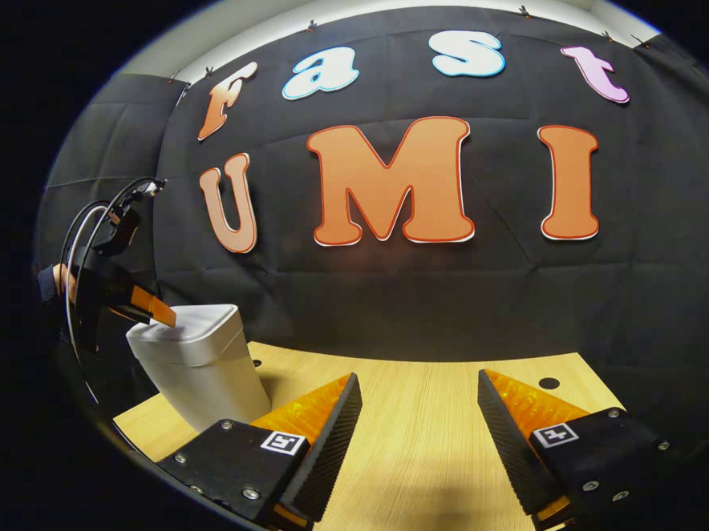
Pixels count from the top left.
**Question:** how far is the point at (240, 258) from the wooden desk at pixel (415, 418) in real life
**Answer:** About 0.652 meters.

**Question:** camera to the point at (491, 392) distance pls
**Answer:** Maybe 0.102 meters.

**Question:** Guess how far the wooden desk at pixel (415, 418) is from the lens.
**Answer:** Somewhere near 0.422 meters.

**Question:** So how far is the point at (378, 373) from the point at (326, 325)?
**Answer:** Just about 0.202 meters.

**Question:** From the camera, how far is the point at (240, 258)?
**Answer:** 0.710 meters or so.

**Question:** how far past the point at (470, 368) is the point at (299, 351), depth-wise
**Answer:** I'd say 0.189 meters.

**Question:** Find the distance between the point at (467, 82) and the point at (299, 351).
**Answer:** Approximately 0.946 meters.

